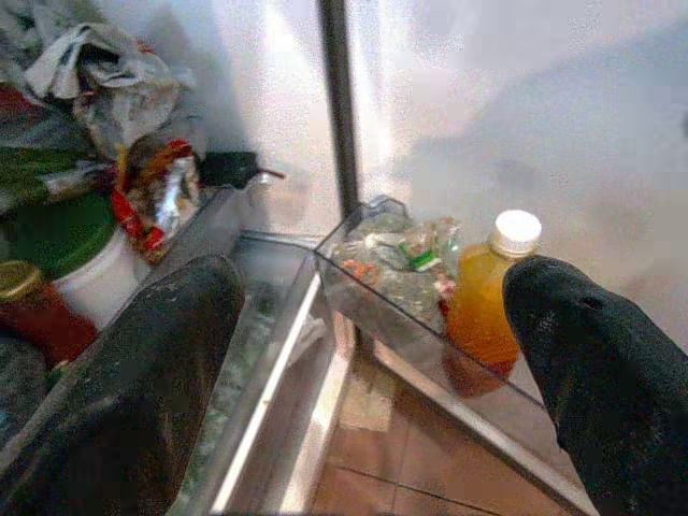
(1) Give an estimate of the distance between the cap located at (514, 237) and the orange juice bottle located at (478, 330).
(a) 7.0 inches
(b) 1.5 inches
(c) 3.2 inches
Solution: c
